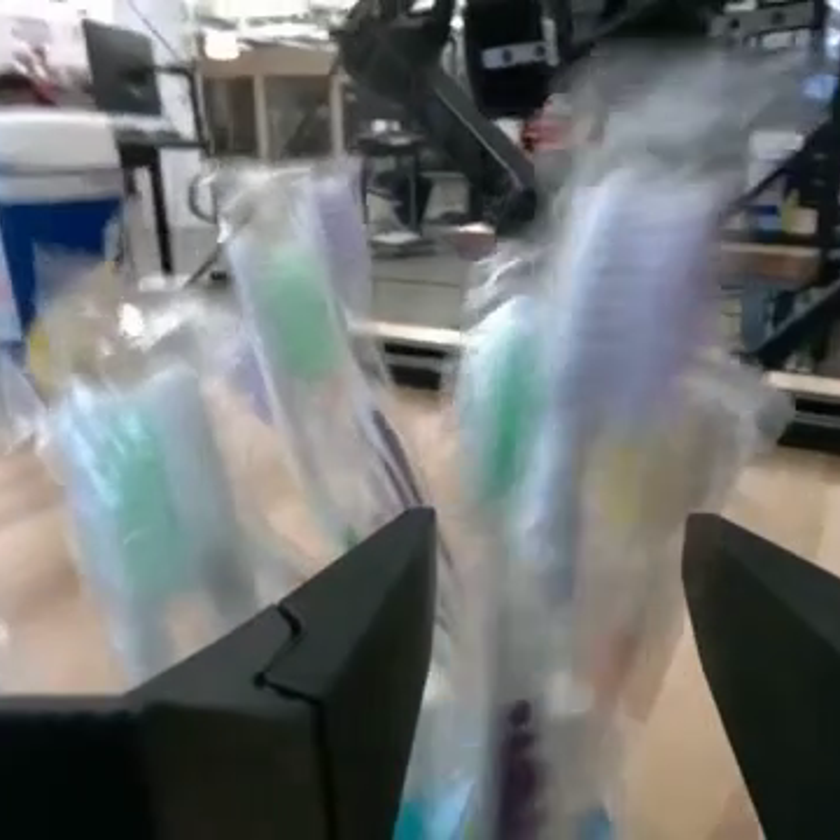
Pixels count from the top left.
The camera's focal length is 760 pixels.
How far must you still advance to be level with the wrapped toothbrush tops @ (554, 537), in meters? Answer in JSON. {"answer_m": 0.010}
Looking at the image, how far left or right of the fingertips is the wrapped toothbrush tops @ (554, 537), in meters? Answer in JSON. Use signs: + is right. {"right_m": -0.002}
